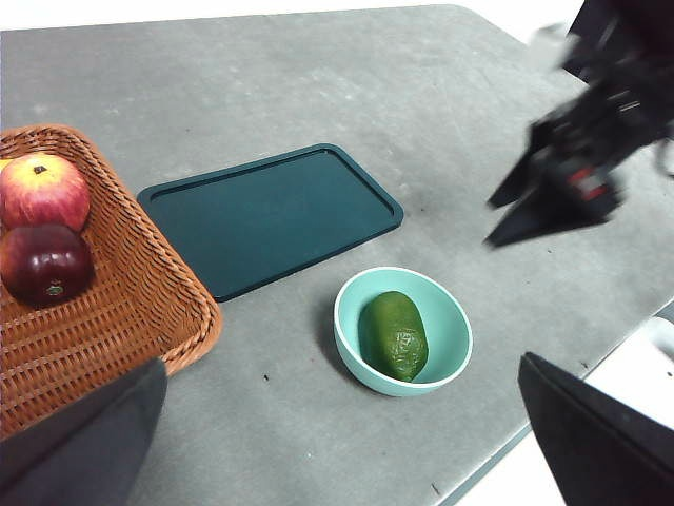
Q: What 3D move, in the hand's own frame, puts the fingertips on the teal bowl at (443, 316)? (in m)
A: In the gripper's frame, the offset from the fingertips to the teal bowl at (443, 316) is 0.090 metres to the right, 0.136 metres down and 0.285 metres forward.
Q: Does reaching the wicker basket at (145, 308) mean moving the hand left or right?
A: Hmm, left.
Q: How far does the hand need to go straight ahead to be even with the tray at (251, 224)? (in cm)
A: Something like 38.5 centimetres.
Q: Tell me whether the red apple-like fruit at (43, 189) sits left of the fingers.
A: Yes
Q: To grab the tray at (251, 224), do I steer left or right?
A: Easy: left.
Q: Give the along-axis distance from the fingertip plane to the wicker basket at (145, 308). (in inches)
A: I'd say 10.1 inches.
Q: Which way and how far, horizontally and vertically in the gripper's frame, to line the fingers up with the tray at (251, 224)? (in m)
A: To line the gripper up with the tray at (251, 224) in its own frame, it should move 0.101 metres to the left and 0.078 metres down.
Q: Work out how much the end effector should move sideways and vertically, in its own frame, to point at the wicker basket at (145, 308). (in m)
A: It's 0.168 metres to the left and 0.113 metres down in the gripper's frame.
